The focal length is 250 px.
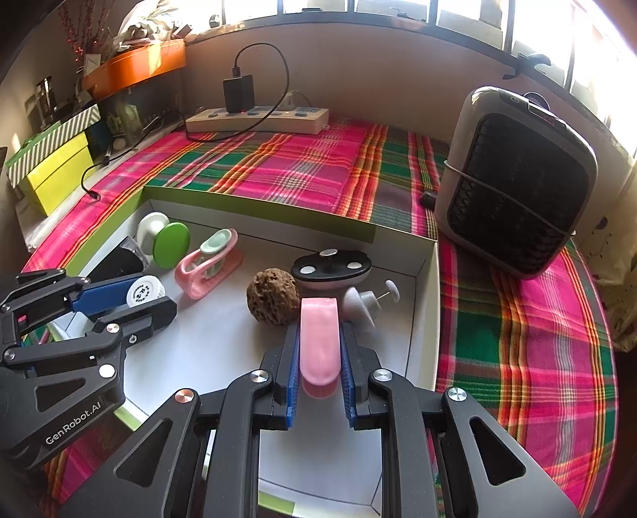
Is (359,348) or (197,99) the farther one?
(197,99)

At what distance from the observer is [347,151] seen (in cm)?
28.6

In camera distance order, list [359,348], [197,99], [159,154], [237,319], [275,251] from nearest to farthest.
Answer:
[359,348] < [237,319] < [275,251] < [159,154] < [197,99]

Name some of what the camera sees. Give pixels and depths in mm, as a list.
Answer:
- black-topped disc [331, 269]: 132 mm
- glossy pink strip [319, 343]: 102 mm

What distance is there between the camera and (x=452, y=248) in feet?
0.582

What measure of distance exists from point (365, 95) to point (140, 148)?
443 millimetres

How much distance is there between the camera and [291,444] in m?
0.093

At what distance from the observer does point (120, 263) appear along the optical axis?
0.429 feet

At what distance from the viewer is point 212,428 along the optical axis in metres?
0.062

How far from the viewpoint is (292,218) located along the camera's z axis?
0.153 metres

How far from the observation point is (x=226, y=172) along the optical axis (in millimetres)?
243

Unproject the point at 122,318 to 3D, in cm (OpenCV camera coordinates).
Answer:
(-9.8, 2.6, 9.3)

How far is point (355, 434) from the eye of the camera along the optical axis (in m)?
0.097

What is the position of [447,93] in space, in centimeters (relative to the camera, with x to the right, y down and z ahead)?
(22.1, -29.3, 29.4)

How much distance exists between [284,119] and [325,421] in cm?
36.5

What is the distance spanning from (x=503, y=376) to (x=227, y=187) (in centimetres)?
27.9

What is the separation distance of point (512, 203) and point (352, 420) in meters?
0.163

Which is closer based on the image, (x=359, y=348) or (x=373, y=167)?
(x=359, y=348)
